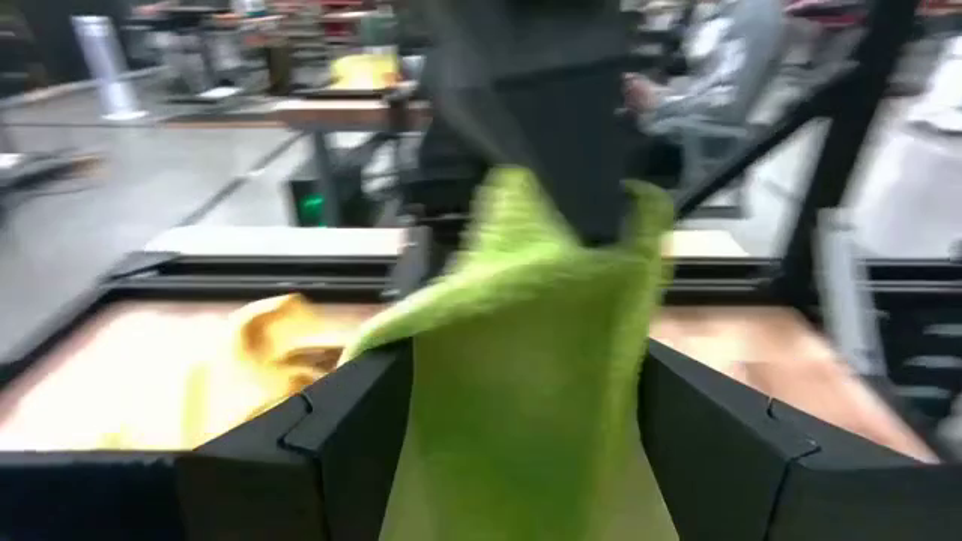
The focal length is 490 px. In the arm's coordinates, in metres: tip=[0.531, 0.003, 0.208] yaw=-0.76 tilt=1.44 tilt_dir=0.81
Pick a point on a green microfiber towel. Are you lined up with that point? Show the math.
Green microfiber towel: pixel (522, 465)
Spot straight below the gripper: (529, 360)
Error right in the picture ~ -0.002 m
Error up in the picture ~ -0.011 m
Picture right, in the arm's axes = (cos(yaw), sin(yaw)) = (cos(-0.76), sin(-0.76)) = (0.725, -0.689)
Picture up, in the arm's axes = (-sin(yaw), cos(yaw)) = (0.689, 0.725)
Move = error right * picture right + error up * picture up = -0.002 * (0.725, -0.689) + (-0.011) * (0.689, 0.725) = (-0.009, -0.007) m
New position = tip + move = (0.531, 0.003) + (-0.009, -0.007) = (0.522, -0.004) m
Length of the move = sqrt((-0.009)**2 + (-0.007)**2) = 0.011 m
Lined up (within 0.02 m)? 0.011 < 0.02, so yes
